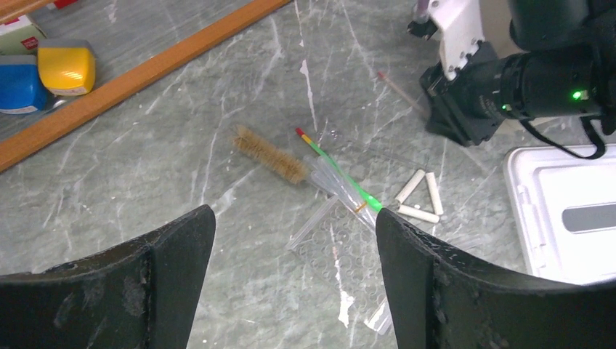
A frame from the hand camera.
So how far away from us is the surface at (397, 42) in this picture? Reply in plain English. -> The camera is 0.448 m from the surface at (397, 42).
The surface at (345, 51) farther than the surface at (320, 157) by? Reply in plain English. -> It's 0.070 m deeper.
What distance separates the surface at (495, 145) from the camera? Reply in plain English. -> Approximately 0.445 m.
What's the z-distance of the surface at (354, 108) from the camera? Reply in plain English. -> Its depth is about 0.408 m.
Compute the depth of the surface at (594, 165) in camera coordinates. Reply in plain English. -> Maybe 0.459 m.
